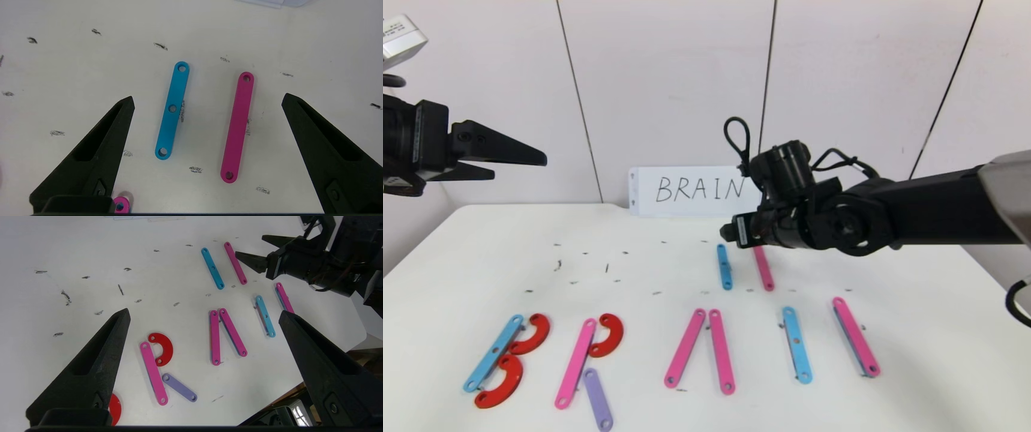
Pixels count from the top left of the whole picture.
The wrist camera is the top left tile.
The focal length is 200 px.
Operator: I need the actual distance from the loose pink bar at pixel (238, 127) to the loose blue bar at pixel (172, 110), not the on-screen one. (Unit: inches) Roughly is fine. Leave out the unit.
Robot: 3
Operator: How far back from the lens is the loose blue bar at pixel (172, 110)? (Unit: inches) Roughly is fine. Leave out the unit.
Robot: 9
Operator: Depth estimate for the loose pink bar at pixel (238, 127), please. (Unit: inches) Roughly is fine. Leave out the unit.
Robot: 9
Operator: How far is the surface at (193, 140) from me, looking through this camera? (Unit: inches) Roughly is fine. Leave out the unit.
Robot: 9
Operator: For this photo, is the surface at (106, 39) or the surface at (263, 180) closer to the camera?
Robot: surface at (263, 180)
Operator: Report the depth value at the surface at (209, 207). (Unit: inches) Roughly is fine. Leave out the unit.
Robot: 8
Operator: Depth reading at the surface at (269, 165)? (Unit: inches) Roughly is fine. Leave out the unit.
Robot: 9
